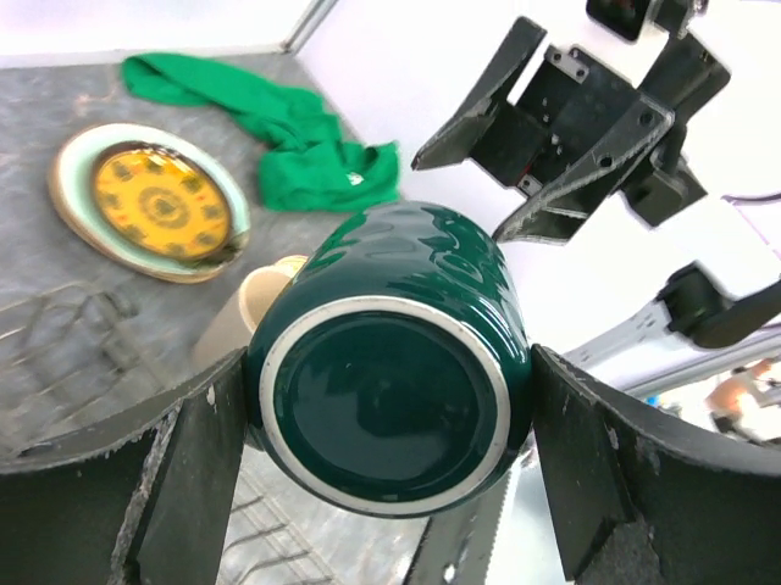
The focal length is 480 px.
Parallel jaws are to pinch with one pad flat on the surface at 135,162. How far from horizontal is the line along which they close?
approximately 75°

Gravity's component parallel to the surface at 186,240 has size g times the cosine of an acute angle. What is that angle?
approximately 84°

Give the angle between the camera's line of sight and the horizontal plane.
approximately 35°

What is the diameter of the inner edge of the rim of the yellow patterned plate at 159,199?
approximately 5 inches

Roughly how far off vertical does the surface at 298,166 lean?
approximately 79°

